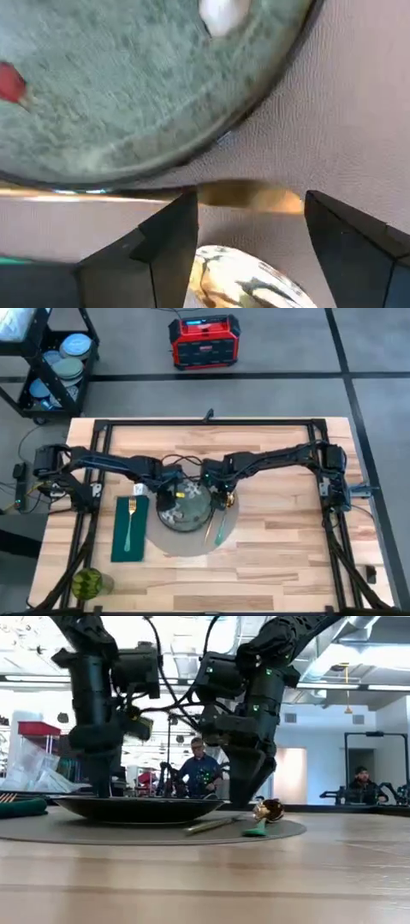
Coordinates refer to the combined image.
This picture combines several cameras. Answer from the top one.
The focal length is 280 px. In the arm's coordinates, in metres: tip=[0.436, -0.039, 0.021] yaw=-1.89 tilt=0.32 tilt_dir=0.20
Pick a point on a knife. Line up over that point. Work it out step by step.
Knife: pixel (84, 194)
Where the gripper would land: (259, 190)
Gap right in the image: about -0.089 m
Gap up in the image: about -0.005 m
Image right, in the arm's axes = (cos(yaw), sin(yaw)) = (cos(-1.89), sin(-1.89)) = (-0.314, -0.949)
Image up, in the arm's axes = (-sin(yaw), cos(yaw)) = (0.949, -0.314)
Move = gap right * image right + gap up * image up = -0.089 * (-0.314, -0.949) + (-0.005) * (0.949, -0.314) = (0.023, 0.086) m
Target = tip + move = (0.436, -0.039) + (0.023, 0.086) = (0.459, 0.047) m
Length of the move = sqrt(0.023^2 + 0.086^2) = 0.089 m
Lined up before the move (within 0.02 m)? 0.089 >= 0.02, so no
